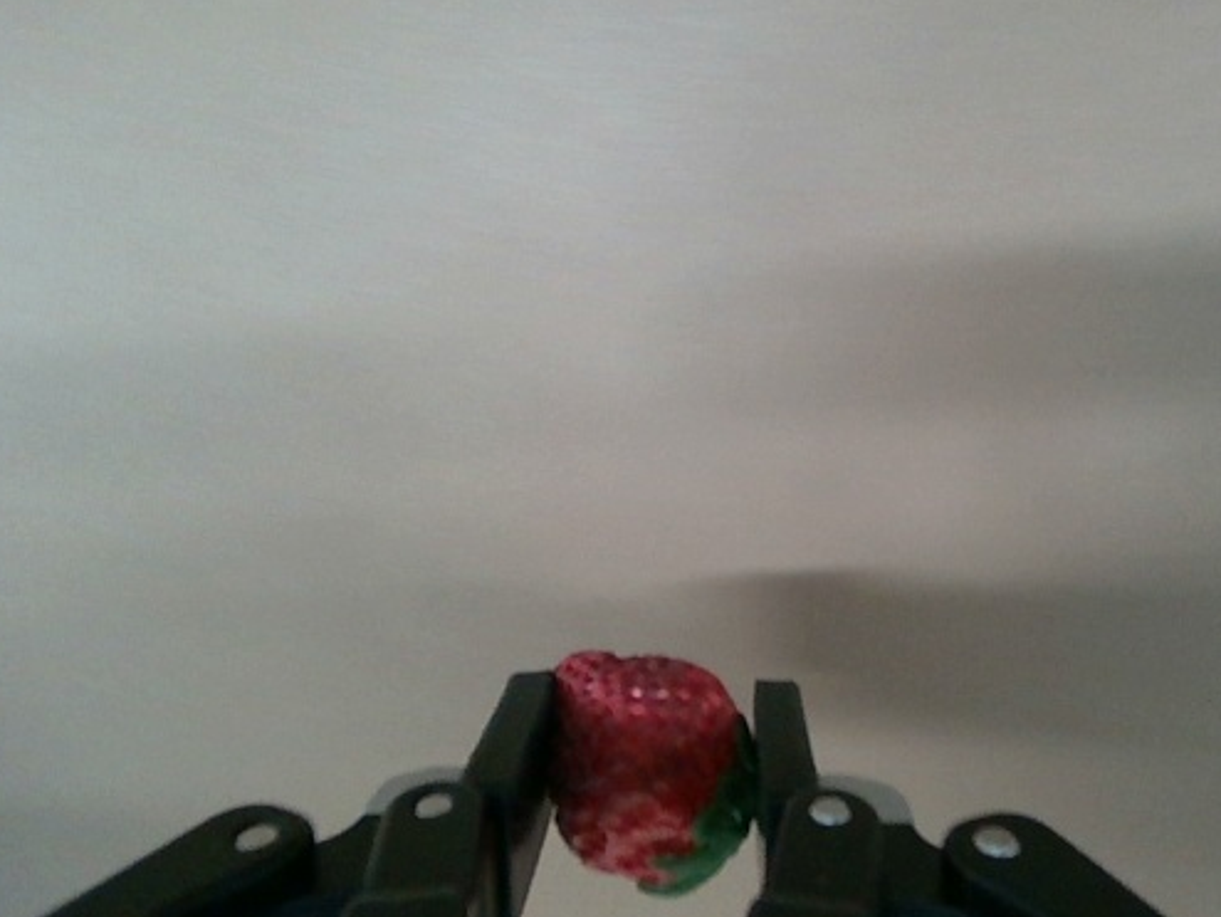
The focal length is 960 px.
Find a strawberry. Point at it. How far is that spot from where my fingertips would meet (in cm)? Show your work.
Where the fingertips would meet: pixel (660, 732), depth ≈ 16.4 cm
Strawberry: pixel (653, 752), depth ≈ 13.9 cm
Ahead = object depth - fingertip depth = 13.9 - 16.4 = -2.5 cm
Right of the fingertips ≈ 0.1 cm
Down from the fingertips ≈ -0.6 cm
Total distance = √(ahead² + right² + down²) = √((-2.5)² + 0.1² + (-0.6)²) = 2.6 cm
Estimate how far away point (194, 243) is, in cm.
22.1
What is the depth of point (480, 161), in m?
0.204
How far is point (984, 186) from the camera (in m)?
0.186
